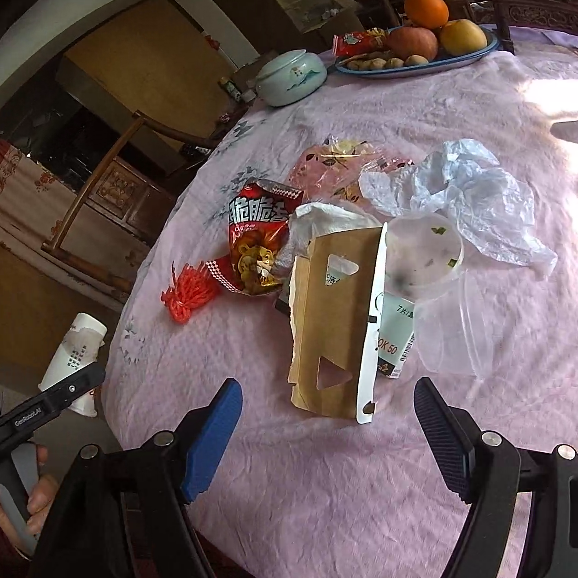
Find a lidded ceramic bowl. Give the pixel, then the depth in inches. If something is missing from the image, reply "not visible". (x=289, y=78), 14.6 inches
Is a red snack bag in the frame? Yes.
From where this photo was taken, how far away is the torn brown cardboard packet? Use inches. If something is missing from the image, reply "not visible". Around 6.9 inches.
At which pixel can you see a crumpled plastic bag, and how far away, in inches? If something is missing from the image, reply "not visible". (x=462, y=198), 6.8 inches
